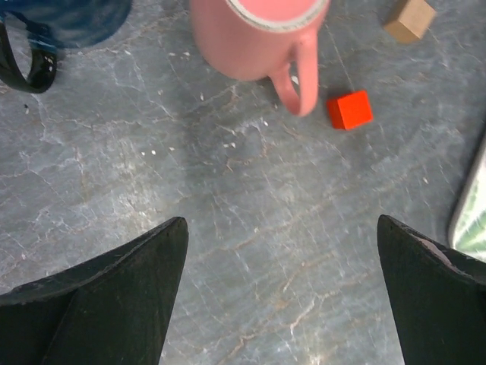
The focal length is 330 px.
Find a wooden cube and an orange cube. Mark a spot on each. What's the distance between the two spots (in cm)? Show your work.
Wooden cube: at (413, 14), depth ≈ 25.4 cm
Orange cube: at (348, 108), depth ≈ 25.5 cm
Gap across the image ≈ 8.9 cm
Depth gap = 25.5 − 25.4 = 0.1 cm
Distance = √(gap across the image² + depth gap²) = √(8.9² + 0.1²) = 8.9 cm
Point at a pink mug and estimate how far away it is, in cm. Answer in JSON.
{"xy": [257, 34], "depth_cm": 15.9}
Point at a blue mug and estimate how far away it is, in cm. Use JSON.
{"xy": [64, 24], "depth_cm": 17.8}
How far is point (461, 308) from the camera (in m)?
0.079
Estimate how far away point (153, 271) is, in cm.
11.0
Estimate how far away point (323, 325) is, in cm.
31.9
